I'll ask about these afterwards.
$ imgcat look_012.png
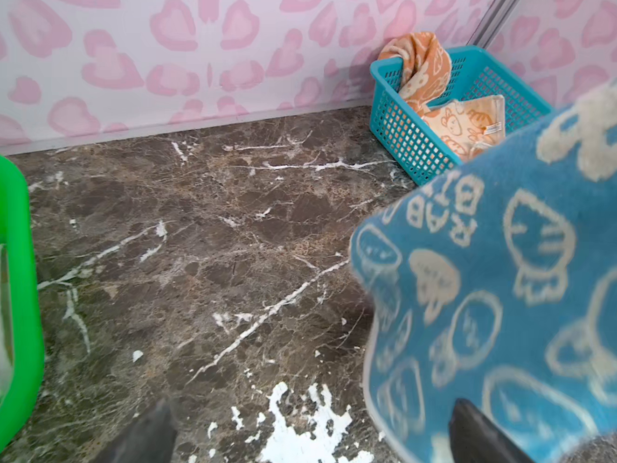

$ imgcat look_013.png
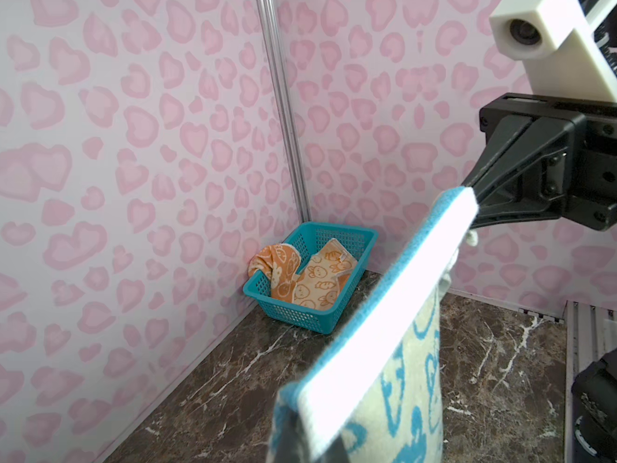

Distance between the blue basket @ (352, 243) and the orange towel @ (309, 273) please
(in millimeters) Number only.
158

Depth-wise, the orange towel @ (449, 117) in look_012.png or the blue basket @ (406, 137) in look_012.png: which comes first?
blue basket

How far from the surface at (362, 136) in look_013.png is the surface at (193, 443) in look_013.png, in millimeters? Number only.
760

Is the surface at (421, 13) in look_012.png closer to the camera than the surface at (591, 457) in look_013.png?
No

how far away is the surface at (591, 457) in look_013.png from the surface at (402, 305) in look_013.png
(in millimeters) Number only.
622

